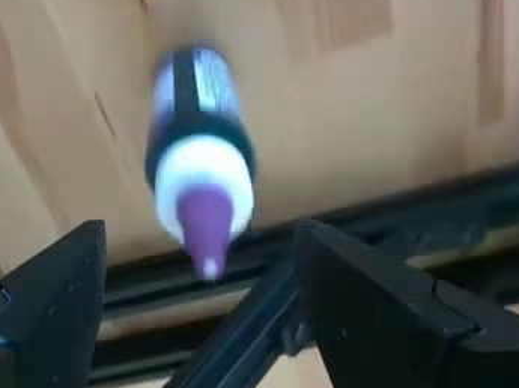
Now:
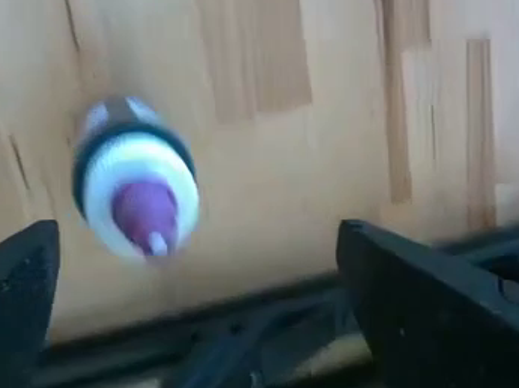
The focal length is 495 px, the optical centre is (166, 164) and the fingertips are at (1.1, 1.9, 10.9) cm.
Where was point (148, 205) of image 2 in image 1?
[203, 226]
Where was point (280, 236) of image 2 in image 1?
[361, 160]
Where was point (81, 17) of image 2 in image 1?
out of view
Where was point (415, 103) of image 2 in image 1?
[518, 15]
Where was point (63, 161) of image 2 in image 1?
[142, 115]
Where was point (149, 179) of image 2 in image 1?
[209, 188]
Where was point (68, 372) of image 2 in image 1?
[156, 285]
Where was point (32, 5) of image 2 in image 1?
out of view
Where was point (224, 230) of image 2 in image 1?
[306, 155]
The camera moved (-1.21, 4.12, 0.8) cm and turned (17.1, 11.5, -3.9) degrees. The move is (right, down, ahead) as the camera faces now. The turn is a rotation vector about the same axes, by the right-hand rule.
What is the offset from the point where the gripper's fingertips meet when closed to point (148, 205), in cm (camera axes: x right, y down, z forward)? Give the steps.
In image 1: (203, 226)
Lens distortion: small
With the camera's turn undone = (203, 226) rotated by (-17.1, -11.5, 3.9) degrees = (91, 387)
Disparity in y = 387 − 205 = 182 px
Pixels from centre = 387 − 164 = 223 px
Depth = (focal length × move down − pixels from centre × move ahead) / disparity = (495 × 4.12 − 223 × 0.8) / 182 = (2039.4 − 178.4) / 182 = 1861 / 182 = 10.2 cm
Right of the camera = (x − centre x) × depth / focal length = (148 − 166) × 10.2 / 495 = -0.4 cm
Down from the camera = (y − centre y) × depth / focal length = (205 − 164) × 10.2 / 495 = 0.8 cm
Offset = (right, down, depth) − fingertips = (-0.4, 0.8, 10.2) − (1.1, 1.9, 10.9) = (-1.5, -1.1, -0.7) cm
If I closed now, would that point be between the fingertips? maybe
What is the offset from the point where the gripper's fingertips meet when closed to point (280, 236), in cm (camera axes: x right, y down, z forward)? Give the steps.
In image 1: (361, 160)
Lens distortion: small
With the camera's turn undone = (361, 160) rotated by (-17.1, -11.5, 3.9) degrees = (254, 318)
Disparity in y = 318 − 236 = 82 px
Pixels from centre = 318 − 164 = 154 px
Depth = (focal length × move down − pixels from centre × move ahead) / disparity = (495 × 4.12 − 154 × 0.8) / 82 = (2039.4 − 123.2) / 82 = 1916.2 / 82 = 23.4 cm
Right of the camera = (x − centre x) × depth / focal length = (280 − 166) × 23.4 / 495 = 5.4 cm
Down from the camera = (y − centre y) × depth / focal length = (236 − 164) × 23.4 / 495 = 3.4 cm
Offset = (right, down, depth) − fingertips = (5.4, 3.4, 23.4) − (1.1, 1.9, 10.9) = (4.3, 1.5, 12.5) cm
If I closed now, would that point be between the fingertips? no
